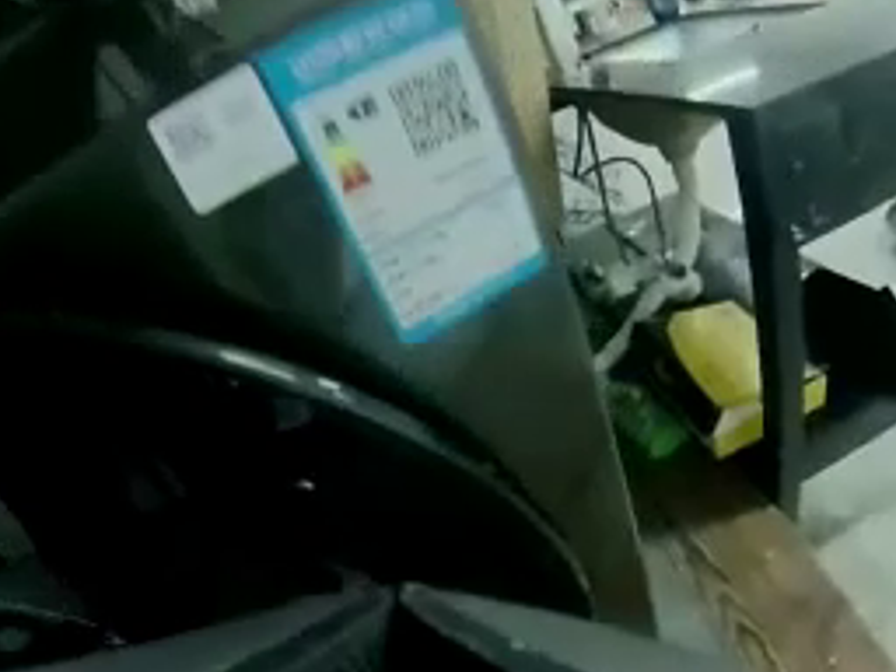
From the lens, the dark grey washing machine seen at (113, 141) is about 15.1 cm away.
A grasp on the printed label seen at (379, 92) requires a jaw opening of about 6.3 cm.
The distance from the camera to the printed label seen at (379, 92) comes out to 15.8 cm.
In the real world, the longest dimension of the printed label seen at (379, 92) is about 10.9 cm.
